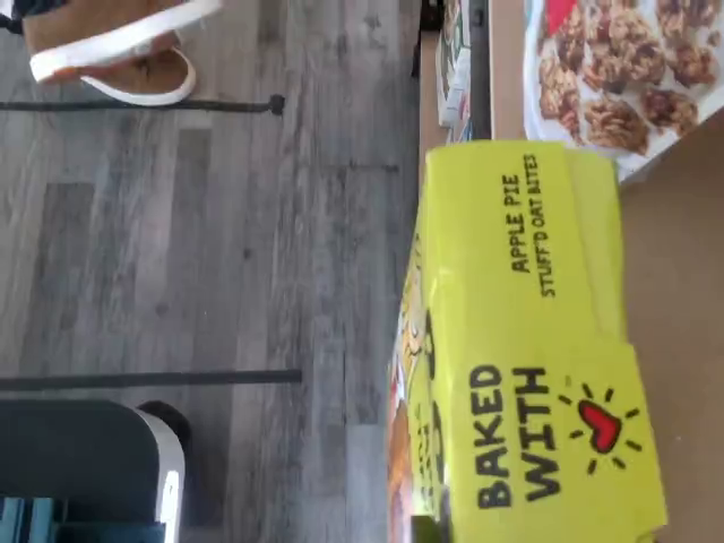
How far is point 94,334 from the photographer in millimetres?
1050

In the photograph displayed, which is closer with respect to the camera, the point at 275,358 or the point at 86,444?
the point at 86,444

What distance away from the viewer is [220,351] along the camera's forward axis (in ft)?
3.407

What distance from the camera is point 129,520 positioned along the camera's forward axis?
2.129 feet

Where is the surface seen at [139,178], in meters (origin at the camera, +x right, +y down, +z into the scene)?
(-0.382, -0.174, 1.129)

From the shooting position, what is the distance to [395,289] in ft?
3.500

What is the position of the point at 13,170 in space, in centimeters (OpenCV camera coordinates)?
(-59.4, -18.8, 113.8)

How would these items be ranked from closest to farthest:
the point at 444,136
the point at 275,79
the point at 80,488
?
the point at 80,488
the point at 444,136
the point at 275,79

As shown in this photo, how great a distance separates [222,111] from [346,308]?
0.410 m

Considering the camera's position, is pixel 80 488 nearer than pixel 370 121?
Yes

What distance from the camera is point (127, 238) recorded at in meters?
1.097

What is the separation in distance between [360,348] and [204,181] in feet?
1.254

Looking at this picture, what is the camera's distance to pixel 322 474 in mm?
982

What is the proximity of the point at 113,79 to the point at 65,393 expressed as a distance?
0.508 meters

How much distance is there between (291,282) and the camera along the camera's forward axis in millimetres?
1071

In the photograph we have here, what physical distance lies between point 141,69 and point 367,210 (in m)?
0.433

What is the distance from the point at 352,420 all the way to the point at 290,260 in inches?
10.60

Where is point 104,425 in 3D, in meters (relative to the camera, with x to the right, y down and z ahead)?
(-0.264, 0.140, 0.678)

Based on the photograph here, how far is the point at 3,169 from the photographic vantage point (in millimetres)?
1139

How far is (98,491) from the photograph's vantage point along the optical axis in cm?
65.7

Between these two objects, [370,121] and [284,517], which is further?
[370,121]

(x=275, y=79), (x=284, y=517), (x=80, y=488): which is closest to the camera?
(x=80, y=488)

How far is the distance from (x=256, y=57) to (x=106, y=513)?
2.699 feet
